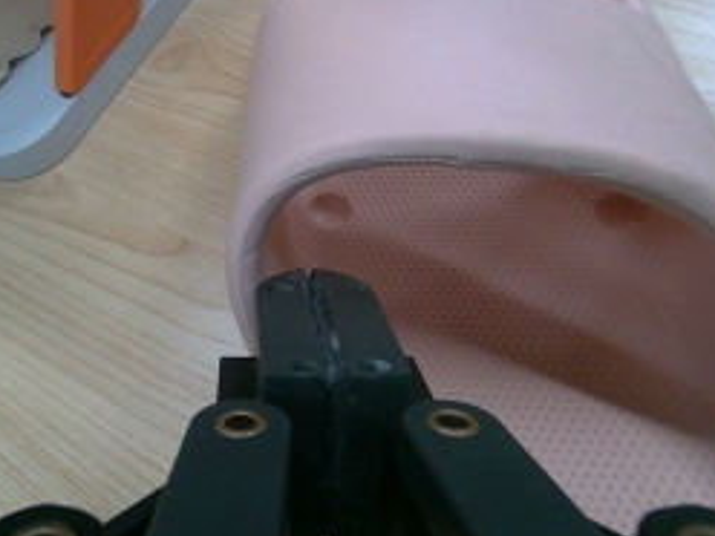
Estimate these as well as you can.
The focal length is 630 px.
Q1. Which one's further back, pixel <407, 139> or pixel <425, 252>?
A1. pixel <425, 252>

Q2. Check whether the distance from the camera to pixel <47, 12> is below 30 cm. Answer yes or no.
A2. yes

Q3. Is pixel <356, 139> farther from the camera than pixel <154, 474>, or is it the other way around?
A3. pixel <154, 474>

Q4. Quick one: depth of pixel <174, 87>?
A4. 20.2 cm

